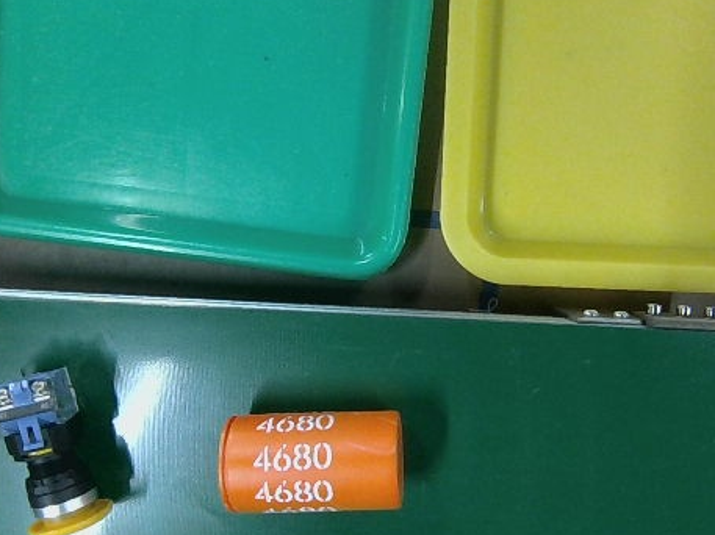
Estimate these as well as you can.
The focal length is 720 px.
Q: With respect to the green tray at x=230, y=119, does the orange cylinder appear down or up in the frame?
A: down
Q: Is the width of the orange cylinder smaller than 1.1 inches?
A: no
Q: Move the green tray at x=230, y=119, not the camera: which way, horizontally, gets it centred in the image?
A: right
